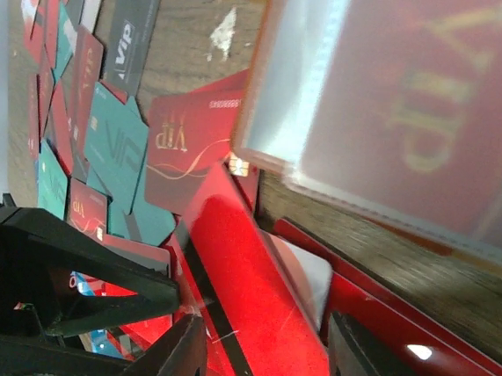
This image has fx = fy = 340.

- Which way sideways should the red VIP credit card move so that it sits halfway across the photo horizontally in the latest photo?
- right
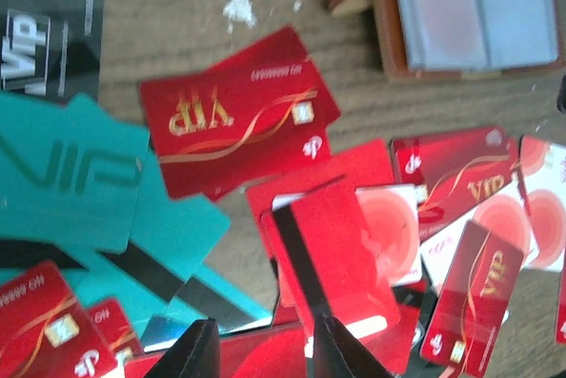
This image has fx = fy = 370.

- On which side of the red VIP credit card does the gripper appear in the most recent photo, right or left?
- right
